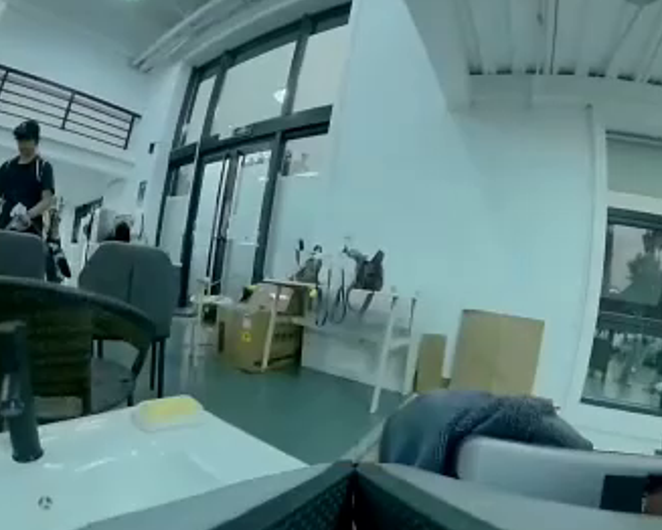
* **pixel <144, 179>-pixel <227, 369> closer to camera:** pixel <227, 369>
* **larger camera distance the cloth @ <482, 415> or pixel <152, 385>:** pixel <152, 385>
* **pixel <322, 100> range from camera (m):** 3.61
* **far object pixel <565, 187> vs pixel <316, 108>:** pixel <316, 108>
